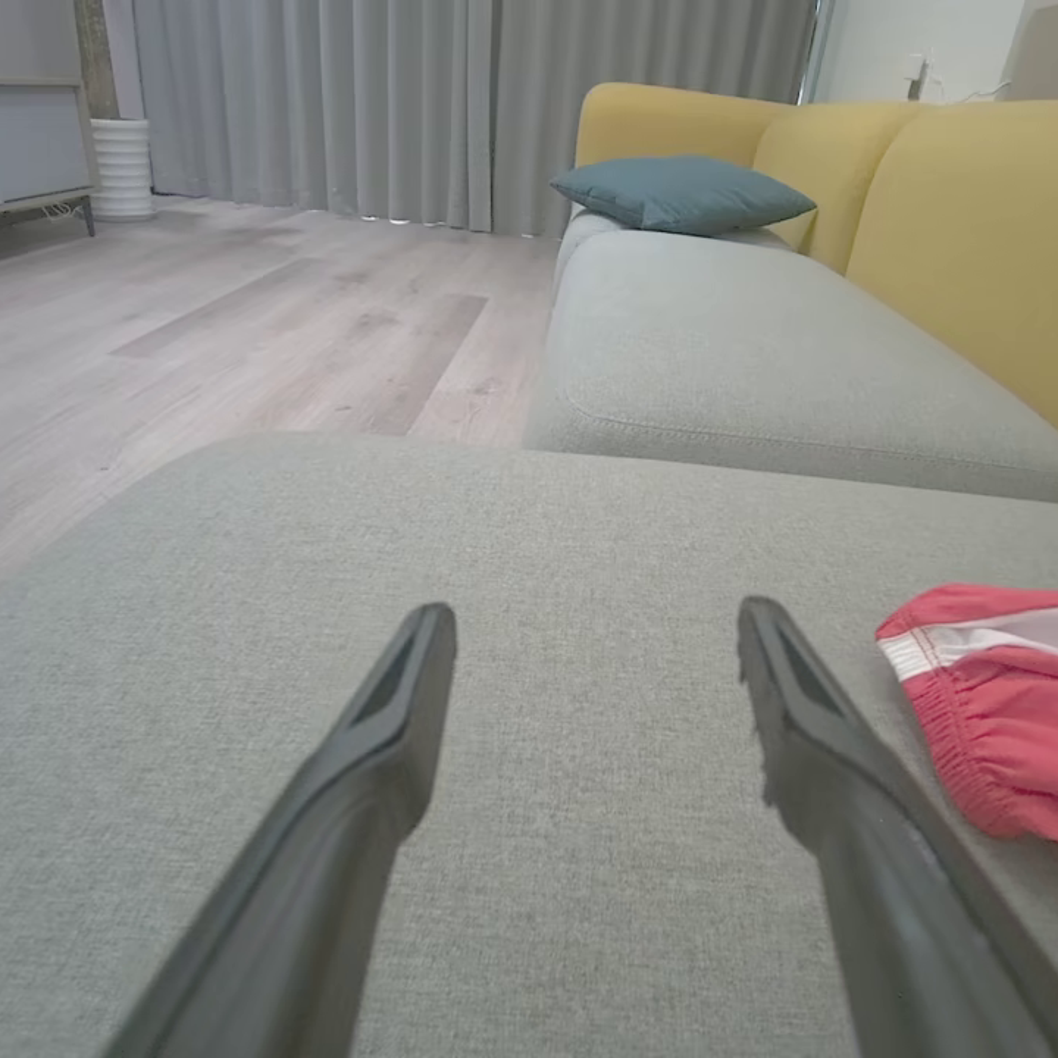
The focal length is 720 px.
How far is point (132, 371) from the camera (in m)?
1.49
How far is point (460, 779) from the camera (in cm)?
23.9
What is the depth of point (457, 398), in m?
1.57
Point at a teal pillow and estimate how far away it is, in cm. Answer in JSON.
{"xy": [692, 196], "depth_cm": 160.0}
